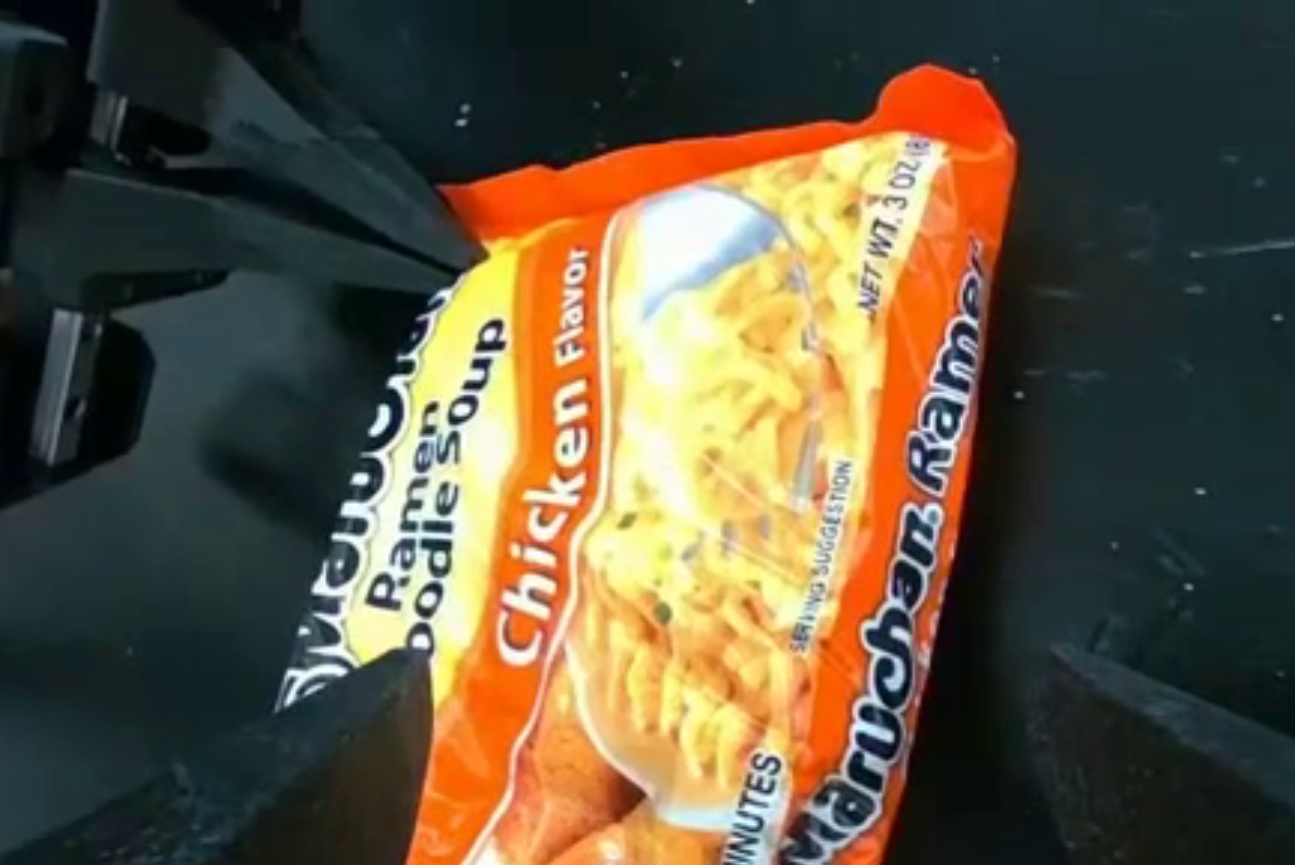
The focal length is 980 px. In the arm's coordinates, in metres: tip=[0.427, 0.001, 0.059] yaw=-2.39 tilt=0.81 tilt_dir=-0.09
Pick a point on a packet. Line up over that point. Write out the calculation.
Packet: pixel (668, 600)
Where the gripper would land: (826, 703)
Error right in the picture ≈ -0.020 m
Error up in the picture ≈ 0.015 m
Picture right, in the arm's axes = (cos(yaw), sin(yaw)) = (cos(-2.39), sin(-2.39)) = (-0.731, -0.683)
Picture up, in the arm's axes = (-sin(yaw), cos(yaw)) = (0.683, -0.731)
Move = error right * picture right + error up * picture up = -0.020 * (-0.731, -0.683) + 0.015 * (0.683, -0.731) = (0.025, 0.003) m
New position = tip + move = (0.427, 0.001) + (0.025, 0.003) = (0.452, 0.004) m
Distance to move = sqrt(0.025^2 + 0.003^2) = 0.025 m
Lined up before moving (within 0.02 m)? 0.025 >= 0.02, so no
